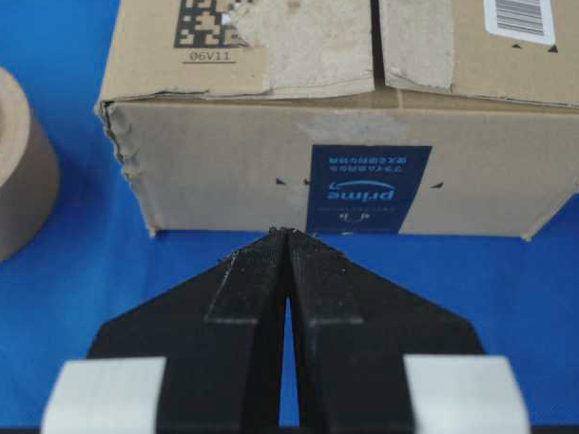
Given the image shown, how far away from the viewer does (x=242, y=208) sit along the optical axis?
0.974 feet

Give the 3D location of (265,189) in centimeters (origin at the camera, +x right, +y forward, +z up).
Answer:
(-1.1, 28.2, 1.3)

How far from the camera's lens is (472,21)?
24.6 centimetres

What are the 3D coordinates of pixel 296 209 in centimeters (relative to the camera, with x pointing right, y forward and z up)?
(0.3, 29.8, 0.4)

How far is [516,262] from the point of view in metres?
0.31

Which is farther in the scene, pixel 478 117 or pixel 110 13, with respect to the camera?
pixel 110 13

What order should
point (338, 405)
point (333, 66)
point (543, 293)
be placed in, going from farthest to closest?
point (543, 293)
point (333, 66)
point (338, 405)

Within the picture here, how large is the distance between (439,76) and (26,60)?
0.835ft

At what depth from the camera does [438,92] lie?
0.23 meters

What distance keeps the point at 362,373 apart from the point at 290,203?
0.694 ft

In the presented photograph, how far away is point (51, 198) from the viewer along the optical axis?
31.5 cm

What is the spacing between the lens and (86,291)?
0.989ft

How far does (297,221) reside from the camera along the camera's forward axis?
0.31 metres

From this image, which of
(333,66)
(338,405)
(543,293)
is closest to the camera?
(338,405)

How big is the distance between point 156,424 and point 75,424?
1.0 centimetres

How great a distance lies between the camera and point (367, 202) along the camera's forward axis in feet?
0.96

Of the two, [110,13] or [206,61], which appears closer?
[206,61]

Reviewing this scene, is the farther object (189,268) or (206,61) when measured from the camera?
(189,268)

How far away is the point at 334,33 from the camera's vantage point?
23.9 centimetres

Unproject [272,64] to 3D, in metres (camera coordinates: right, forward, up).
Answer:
(-0.006, 0.233, 0.058)

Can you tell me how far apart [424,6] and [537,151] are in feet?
0.24

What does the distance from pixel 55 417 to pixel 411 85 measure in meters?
0.18
